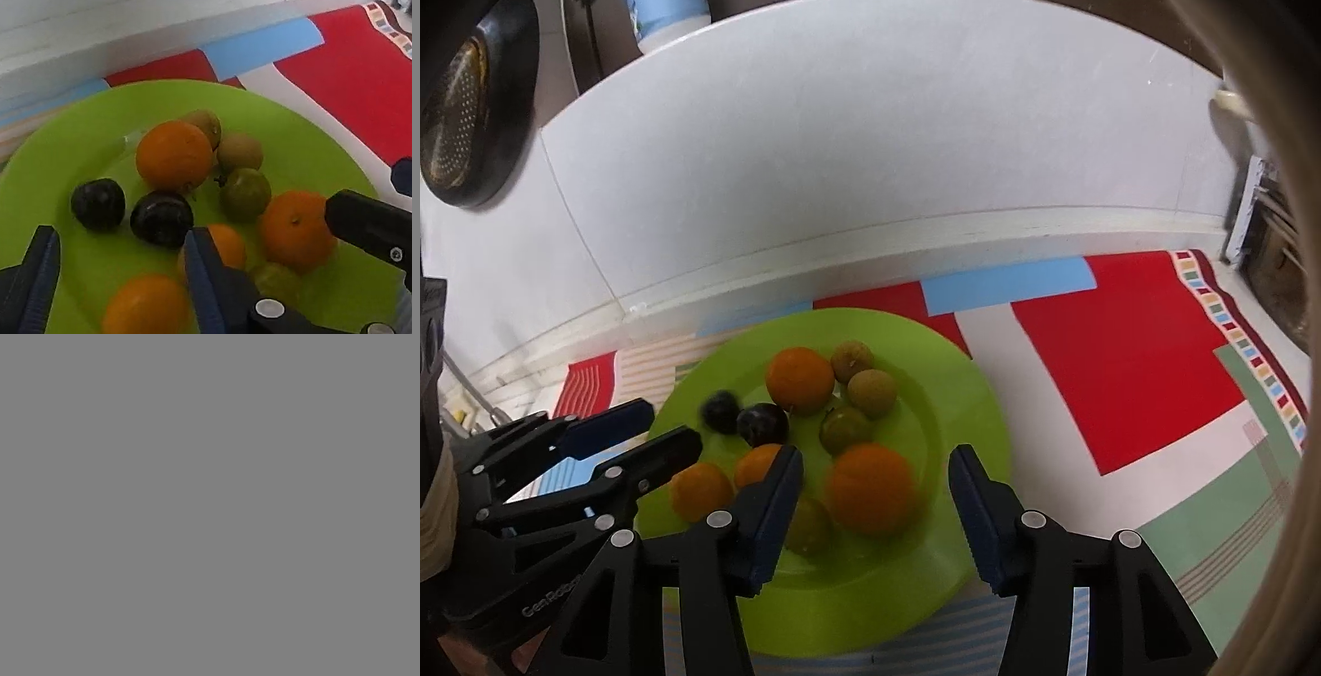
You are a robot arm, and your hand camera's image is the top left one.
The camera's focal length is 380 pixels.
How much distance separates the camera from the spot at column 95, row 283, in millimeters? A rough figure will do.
170
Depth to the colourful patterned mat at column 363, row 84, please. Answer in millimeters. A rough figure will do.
347
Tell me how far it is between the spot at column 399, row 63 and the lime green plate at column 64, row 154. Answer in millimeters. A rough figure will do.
384
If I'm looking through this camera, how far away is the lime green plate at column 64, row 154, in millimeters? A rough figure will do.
203
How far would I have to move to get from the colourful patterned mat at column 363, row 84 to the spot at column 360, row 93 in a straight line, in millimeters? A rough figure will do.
21
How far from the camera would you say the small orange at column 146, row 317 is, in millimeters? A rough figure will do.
140
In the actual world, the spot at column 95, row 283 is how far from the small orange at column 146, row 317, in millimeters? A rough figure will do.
43
